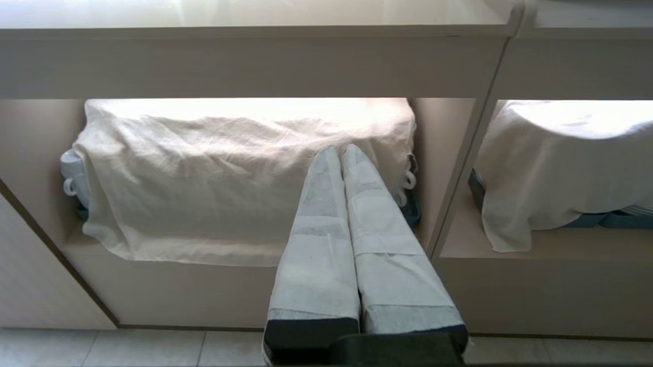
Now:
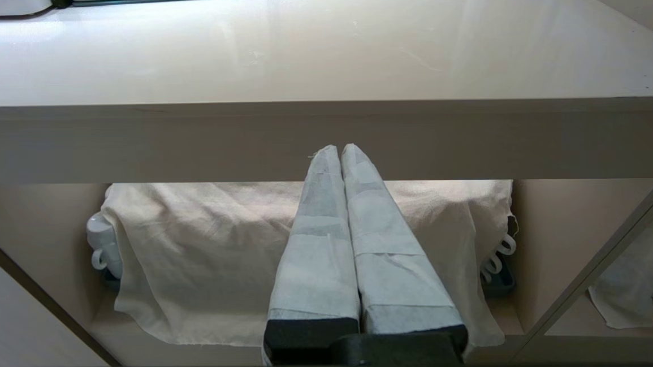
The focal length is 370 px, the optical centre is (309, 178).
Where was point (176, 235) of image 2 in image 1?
[134, 168]
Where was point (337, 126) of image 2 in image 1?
[223, 47]
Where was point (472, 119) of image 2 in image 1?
[317, 43]
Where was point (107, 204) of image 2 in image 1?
[78, 142]
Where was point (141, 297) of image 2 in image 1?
[105, 222]
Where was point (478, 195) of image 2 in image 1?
[380, 134]
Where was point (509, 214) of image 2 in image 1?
[409, 153]
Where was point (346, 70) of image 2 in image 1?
[235, 11]
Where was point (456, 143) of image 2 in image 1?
[312, 63]
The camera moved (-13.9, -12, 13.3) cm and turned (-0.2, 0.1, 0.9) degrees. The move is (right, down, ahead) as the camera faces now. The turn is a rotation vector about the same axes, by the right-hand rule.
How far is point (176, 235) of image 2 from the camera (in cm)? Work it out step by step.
Same point in image 1: (134, 168)
Lens distortion: small
Without the rotation = (134, 168) rotated by (0.2, -0.1, -0.9) degrees = (133, 169)
Parallax in y = 169 - 235 = -66 px
Pixels from centre = 169 - 178 = -9 px
Depth = (focal length × move down - pixels from centre × move ahead) / parallax = (370 × (-12) - (-9) × 13.3) / (-66) = (-4440 - (-119.7)) / (-66) = -4320.3 / (-66) = 65.5 cm
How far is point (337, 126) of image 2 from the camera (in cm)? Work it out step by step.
Same point in image 1: (223, 47)
Lens distortion: small
Without the rotation = (223, 47) rotated by (0.2, -0.1, -0.9) degrees = (220, 47)
Parallax in x = 220 - 337 = -117 px
Pixels from centre = 220 - 309 = -89 px
Depth = (focal length × move right - pixels from centre × move ahead) / parallax = (370 × (-13.9) - (-89) × 13.3) / (-117) = (-5143 - (-1183.7)) / (-117) = -3959.3 / (-117) = 33.8 cm
